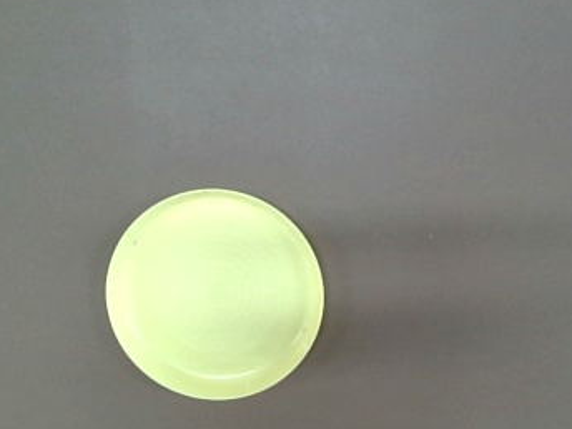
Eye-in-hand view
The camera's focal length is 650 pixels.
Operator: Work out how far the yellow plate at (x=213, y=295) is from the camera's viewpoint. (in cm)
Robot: ~56.2 cm
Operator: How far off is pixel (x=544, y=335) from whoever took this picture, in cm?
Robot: ~55.6 cm
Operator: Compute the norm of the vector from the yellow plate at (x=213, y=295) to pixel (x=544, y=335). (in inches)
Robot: ~11.5 in
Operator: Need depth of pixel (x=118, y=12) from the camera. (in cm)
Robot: ~53.8 cm
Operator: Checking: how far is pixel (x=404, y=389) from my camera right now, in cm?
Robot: ~56.9 cm
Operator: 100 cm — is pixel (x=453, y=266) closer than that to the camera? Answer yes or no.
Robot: yes
